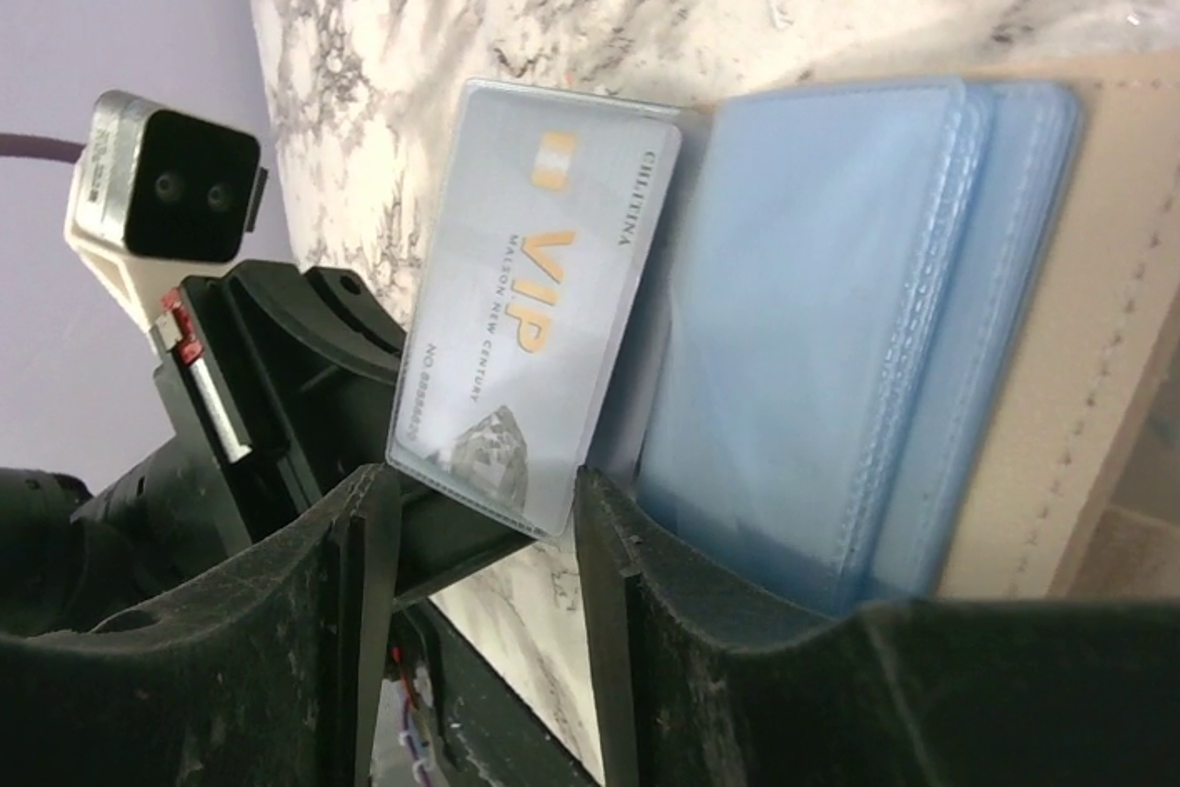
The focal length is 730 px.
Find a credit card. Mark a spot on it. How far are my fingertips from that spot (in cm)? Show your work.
Where the fingertips would meet: pixel (483, 483), depth ≈ 14.9 cm
Credit card: pixel (534, 305), depth ≈ 15.0 cm
Ahead = object depth - fingertip depth = 15.0 - 14.9 = 0.1 cm
Right of the fingertips ≈ 1.0 cm
Down from the fingertips ≈ -3.6 cm
Straight-line distance = sqrt(ahead^2 + right^2 + down^2) = sqrt(0.1^2 + 1.0^2 + (-3.6)^2) = 3.7 cm
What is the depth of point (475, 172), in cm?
15.5
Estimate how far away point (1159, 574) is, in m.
0.09
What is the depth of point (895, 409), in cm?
9.1
